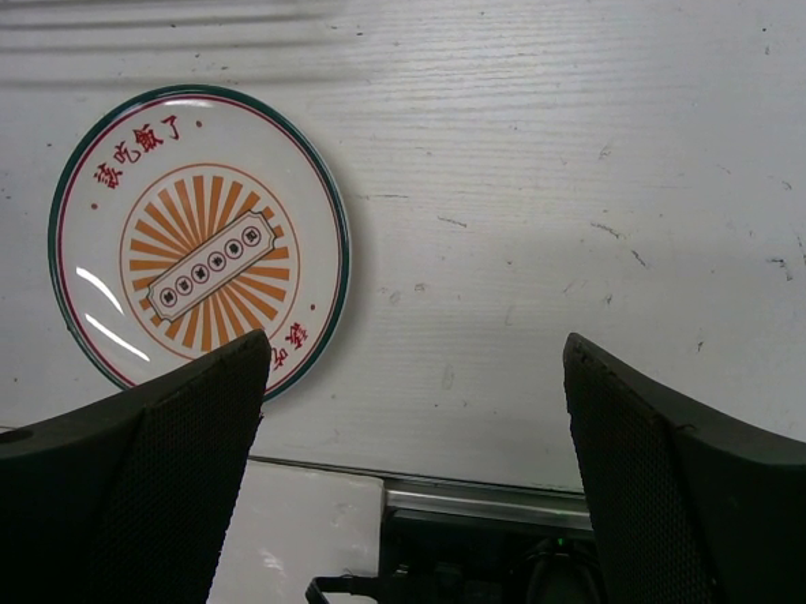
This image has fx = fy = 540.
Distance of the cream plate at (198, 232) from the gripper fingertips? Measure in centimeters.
20.6 cm
